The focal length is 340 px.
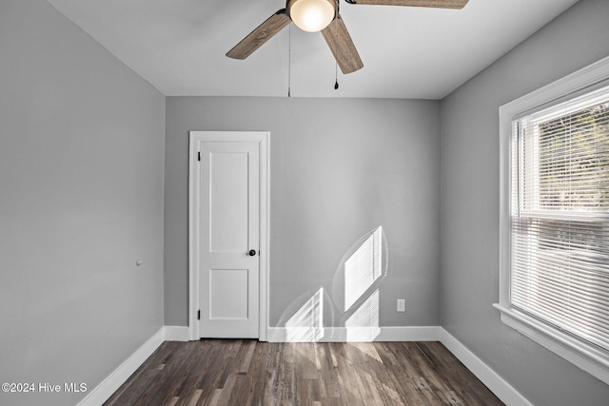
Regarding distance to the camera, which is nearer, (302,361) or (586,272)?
(586,272)

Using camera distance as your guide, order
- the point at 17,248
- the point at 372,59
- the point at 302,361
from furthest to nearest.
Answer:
the point at 302,361 > the point at 372,59 > the point at 17,248

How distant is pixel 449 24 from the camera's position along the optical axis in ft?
6.85

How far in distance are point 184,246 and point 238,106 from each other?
1588mm

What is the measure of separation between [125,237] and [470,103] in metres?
3.18

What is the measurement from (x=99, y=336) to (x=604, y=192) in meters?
3.24

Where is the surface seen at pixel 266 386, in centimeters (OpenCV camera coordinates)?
(-30, 146, 267)

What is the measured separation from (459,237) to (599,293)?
1.50m

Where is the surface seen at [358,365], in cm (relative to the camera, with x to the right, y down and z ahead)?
(48, 145, 301)

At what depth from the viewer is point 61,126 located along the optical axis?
6.61 ft

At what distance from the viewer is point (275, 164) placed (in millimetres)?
3551

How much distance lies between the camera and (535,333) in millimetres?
2129

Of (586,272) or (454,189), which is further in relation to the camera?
(454,189)

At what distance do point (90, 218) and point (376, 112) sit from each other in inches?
109

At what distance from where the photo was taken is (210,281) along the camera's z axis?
3.54 m

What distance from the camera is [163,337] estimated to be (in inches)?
138

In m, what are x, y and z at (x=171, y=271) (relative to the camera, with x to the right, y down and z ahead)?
(-1.39, 0.72, 3.53)

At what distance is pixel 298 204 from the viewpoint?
3.57m

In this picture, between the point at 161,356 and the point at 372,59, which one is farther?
the point at 161,356

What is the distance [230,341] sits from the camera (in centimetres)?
349

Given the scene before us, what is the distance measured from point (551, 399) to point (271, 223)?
2566 millimetres

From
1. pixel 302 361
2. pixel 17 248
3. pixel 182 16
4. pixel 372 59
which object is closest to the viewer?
pixel 17 248

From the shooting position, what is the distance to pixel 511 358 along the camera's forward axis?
7.80 feet
